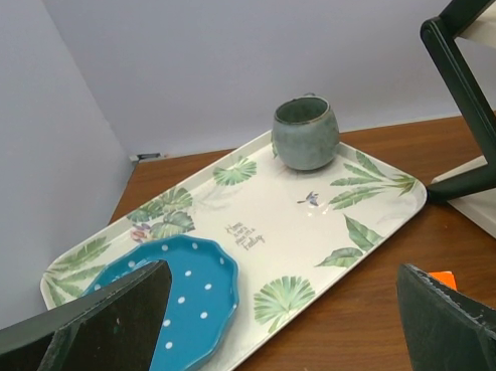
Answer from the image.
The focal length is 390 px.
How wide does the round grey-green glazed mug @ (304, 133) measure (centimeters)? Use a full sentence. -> A gripper closing on the round grey-green glazed mug @ (304, 133) needs an opening of about 9.6 centimeters.
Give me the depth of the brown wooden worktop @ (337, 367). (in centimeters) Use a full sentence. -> Measured from the camera, the brown wooden worktop @ (337, 367) is 36.9 centimeters away.
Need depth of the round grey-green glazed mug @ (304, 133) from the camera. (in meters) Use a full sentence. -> The camera sees the round grey-green glazed mug @ (304, 133) at a depth of 0.527 meters.
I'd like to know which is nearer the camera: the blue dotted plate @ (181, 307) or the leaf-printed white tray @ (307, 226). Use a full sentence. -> Between the blue dotted plate @ (181, 307) and the leaf-printed white tray @ (307, 226), the one more in the foreground is the blue dotted plate.
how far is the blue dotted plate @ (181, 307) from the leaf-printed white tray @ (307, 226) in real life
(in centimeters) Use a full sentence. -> The estimated distance from the blue dotted plate @ (181, 307) to the leaf-printed white tray @ (307, 226) is 17.8 centimeters.
